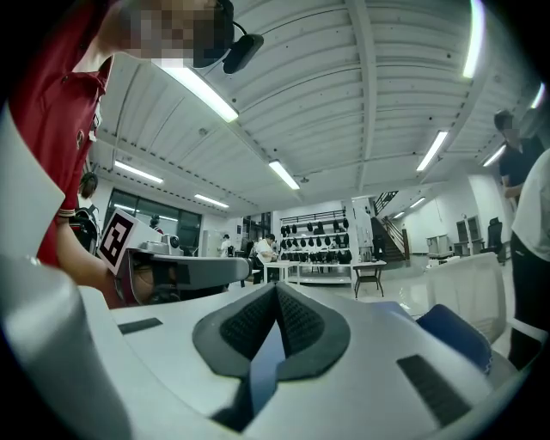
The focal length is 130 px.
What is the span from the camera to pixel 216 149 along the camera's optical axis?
2.293 m

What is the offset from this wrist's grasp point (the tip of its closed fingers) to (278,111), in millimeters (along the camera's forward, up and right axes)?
(1479, 1627, 31)

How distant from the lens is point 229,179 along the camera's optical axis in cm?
335.2

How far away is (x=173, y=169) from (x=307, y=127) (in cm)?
312.1

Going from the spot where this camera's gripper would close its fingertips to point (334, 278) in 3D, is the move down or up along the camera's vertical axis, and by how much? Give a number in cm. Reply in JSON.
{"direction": "down", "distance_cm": 166.3}

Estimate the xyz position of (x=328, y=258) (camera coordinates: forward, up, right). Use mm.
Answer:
(3338, -1095, 1412)

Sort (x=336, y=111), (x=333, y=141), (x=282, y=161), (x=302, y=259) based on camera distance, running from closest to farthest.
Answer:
(x=336, y=111) → (x=333, y=141) → (x=282, y=161) → (x=302, y=259)

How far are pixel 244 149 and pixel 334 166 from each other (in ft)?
6.769

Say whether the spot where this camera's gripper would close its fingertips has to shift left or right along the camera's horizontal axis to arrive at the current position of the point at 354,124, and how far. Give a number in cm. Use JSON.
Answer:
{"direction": "right", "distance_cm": 129.1}

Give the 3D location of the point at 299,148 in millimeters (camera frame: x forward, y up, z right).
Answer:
(2338, 1373, 435)

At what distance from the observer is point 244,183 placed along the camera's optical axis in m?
3.615

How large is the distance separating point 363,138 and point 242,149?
7.597 feet

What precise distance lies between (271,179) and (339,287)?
3.391 meters

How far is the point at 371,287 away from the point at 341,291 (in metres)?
0.795

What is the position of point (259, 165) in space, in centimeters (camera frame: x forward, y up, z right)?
(285.6, 122.4, -39.8)

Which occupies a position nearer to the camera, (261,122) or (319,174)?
(261,122)

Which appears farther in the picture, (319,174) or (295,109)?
(319,174)

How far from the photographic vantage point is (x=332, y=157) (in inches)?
101.03

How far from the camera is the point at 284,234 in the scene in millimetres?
4034

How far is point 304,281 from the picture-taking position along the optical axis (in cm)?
337.8

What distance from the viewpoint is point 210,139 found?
6.615 feet

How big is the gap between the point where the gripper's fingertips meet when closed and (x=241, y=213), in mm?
5171

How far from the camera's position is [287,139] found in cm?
213.4

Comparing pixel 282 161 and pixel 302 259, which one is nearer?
pixel 282 161

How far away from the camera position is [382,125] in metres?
1.567

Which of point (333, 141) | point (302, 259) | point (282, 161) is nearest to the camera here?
point (333, 141)

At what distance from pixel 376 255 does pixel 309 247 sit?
2.875 metres
